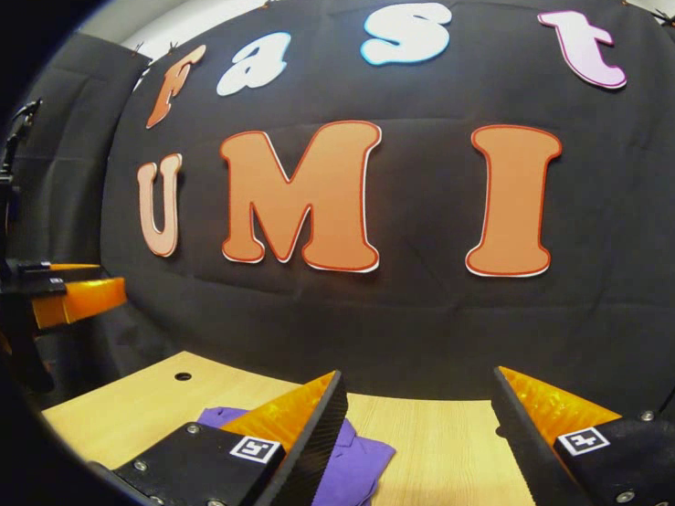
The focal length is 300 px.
- pixel [271, 333] depth estimate: 66.4cm.
- closer: pixel [306, 357] or pixel [555, 304]: Pixel [555, 304].
- lens-to-pixel [320, 370] distance: 66.3cm.
- pixel [646, 181] depth value: 29.6cm.
- pixel [414, 298] z distance from camera: 51.5cm.
- camera range to pixel [553, 183]: 37.7cm.
- pixel [553, 183] to pixel [555, 304] dist: 25.9cm.
